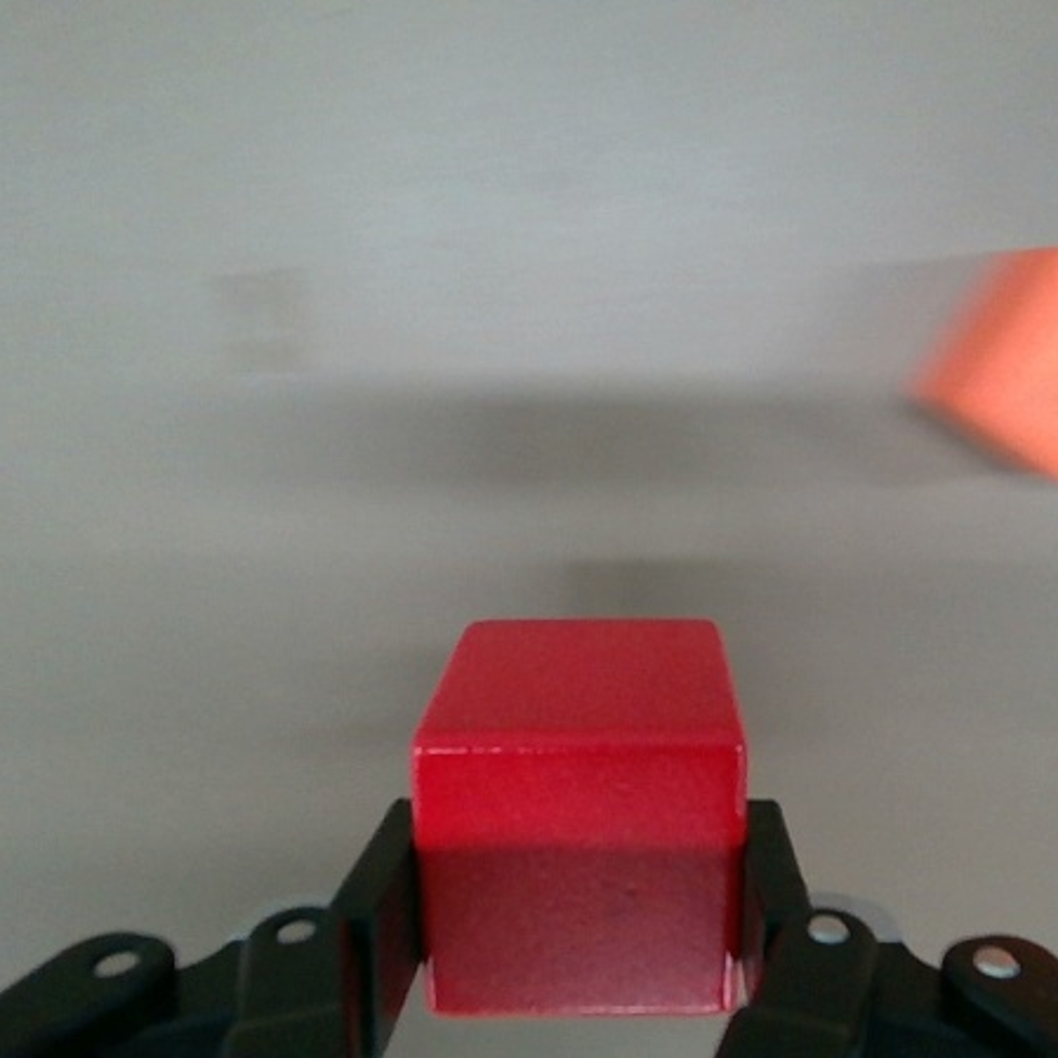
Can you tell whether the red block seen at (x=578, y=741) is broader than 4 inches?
no
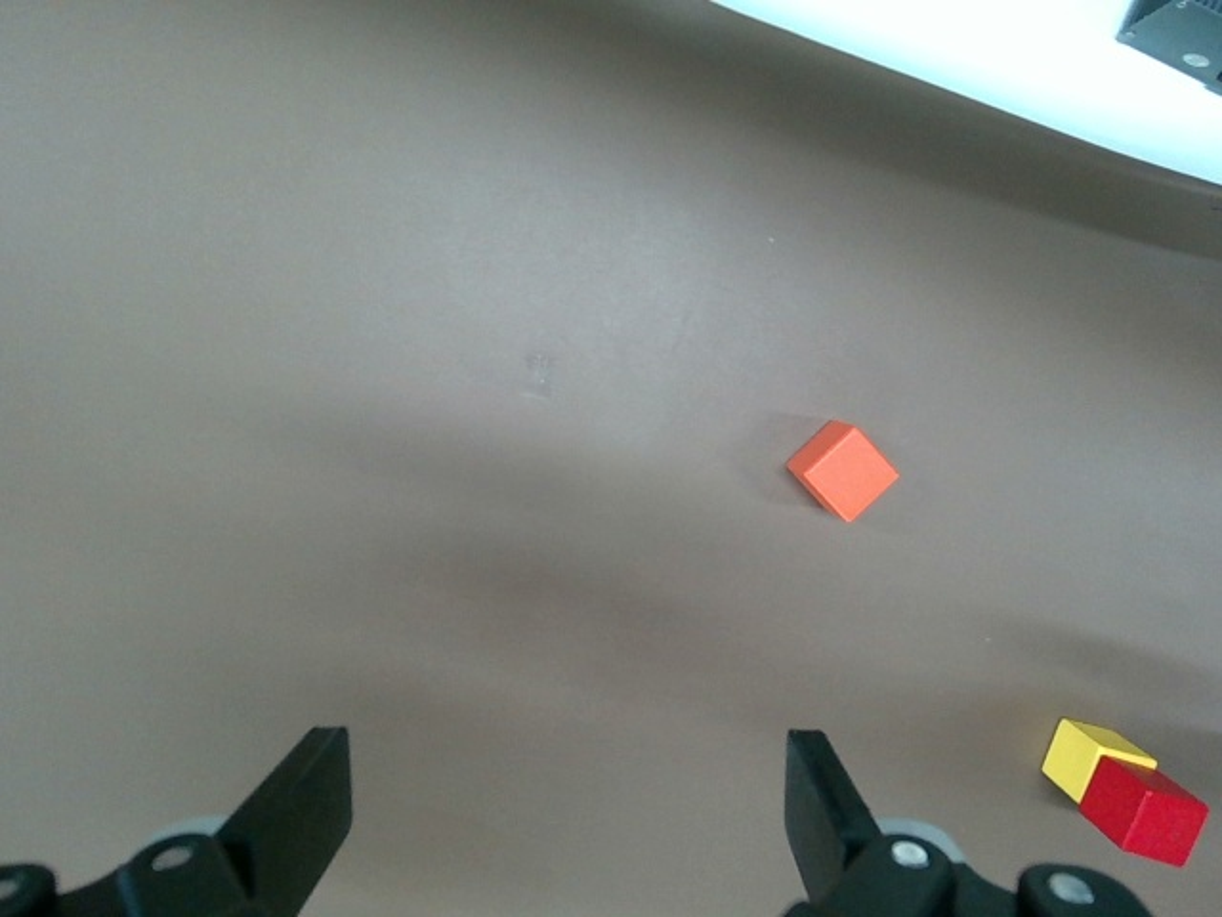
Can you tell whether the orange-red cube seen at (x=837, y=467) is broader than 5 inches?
no
